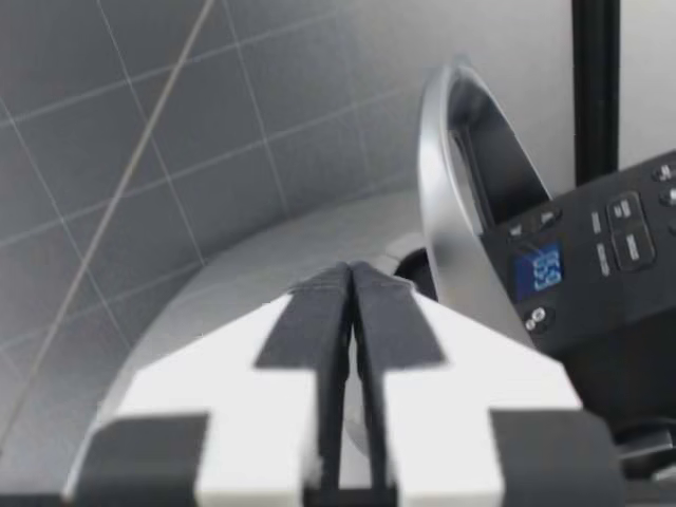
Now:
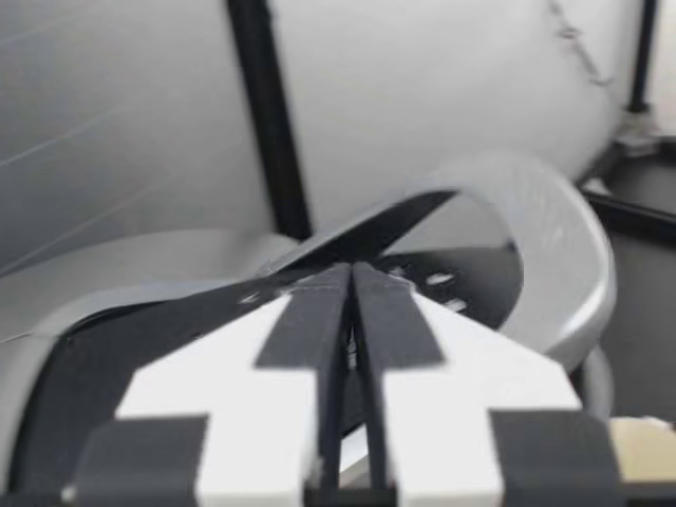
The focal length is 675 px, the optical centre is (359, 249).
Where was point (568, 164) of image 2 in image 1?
out of view
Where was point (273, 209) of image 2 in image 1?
[581, 181]
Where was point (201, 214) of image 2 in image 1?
hidden
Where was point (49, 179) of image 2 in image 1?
[394, 120]
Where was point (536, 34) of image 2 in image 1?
out of view
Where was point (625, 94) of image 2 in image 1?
out of view
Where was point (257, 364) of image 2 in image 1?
on the gripper
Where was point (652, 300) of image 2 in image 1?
out of view
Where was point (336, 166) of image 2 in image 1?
[653, 146]
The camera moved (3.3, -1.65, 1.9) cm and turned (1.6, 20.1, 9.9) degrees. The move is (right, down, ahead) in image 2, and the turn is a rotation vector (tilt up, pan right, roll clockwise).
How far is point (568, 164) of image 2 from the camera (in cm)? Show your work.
Same point in image 1: out of view, so can't triangulate
Depth ≈ 80.9 cm
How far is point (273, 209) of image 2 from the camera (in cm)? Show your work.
Same point in image 1: (581, 181)
Lens distortion: small
Corrected for the turn = (581, 181) rotated by (-1.6, -20.1, -9.9) degrees = (325, 187)
Parallax in x = 325 − 273 = 52 px
Pixels from centre = 325 − 359 = -34 px
Depth = (focal length × move right − pixels from centre × move ahead) / parallax = (675 × 3.3 − (-34) × 1.9) / 52 = (2227.5 − (-64.6)) / 52 = 2292.1 / 52 = 44.1 cm
